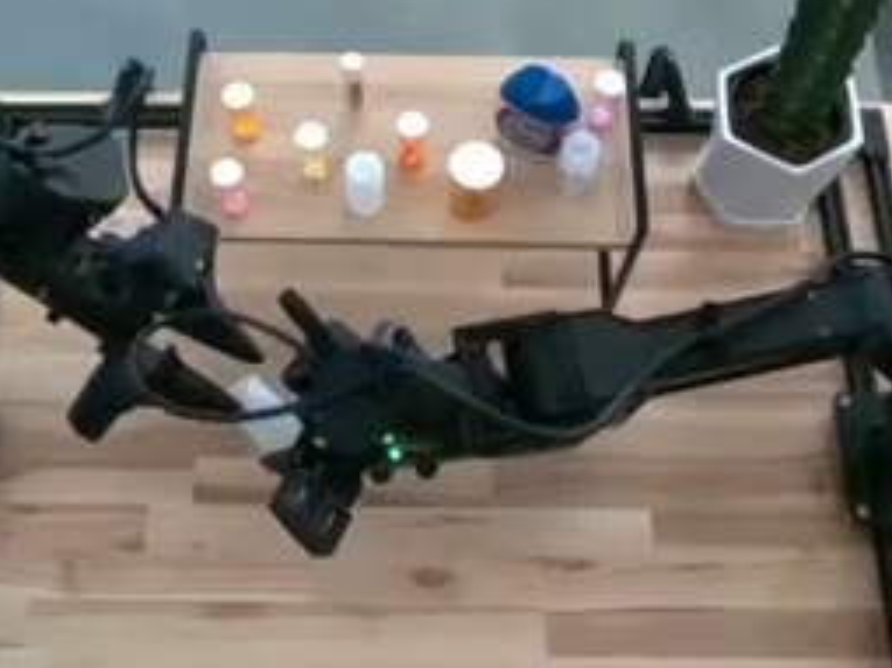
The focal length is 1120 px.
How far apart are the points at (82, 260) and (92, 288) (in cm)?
2.1
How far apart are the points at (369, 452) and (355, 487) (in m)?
0.04
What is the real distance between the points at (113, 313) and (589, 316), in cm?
31.8
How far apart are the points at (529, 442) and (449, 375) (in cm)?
6.2
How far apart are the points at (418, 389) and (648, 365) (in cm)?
13.7
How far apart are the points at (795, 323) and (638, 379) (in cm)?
9.7
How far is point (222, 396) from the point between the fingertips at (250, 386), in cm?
3.6
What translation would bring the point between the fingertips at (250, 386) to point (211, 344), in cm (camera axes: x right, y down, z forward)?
-3.1, -3.0, 1.9
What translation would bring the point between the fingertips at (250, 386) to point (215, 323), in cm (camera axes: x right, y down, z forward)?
-2.6, -4.6, 0.6
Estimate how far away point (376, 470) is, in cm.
75.8
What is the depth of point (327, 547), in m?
0.72
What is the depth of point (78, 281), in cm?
74.2
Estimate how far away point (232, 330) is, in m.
0.81
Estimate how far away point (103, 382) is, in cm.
70.4
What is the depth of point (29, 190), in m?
0.69
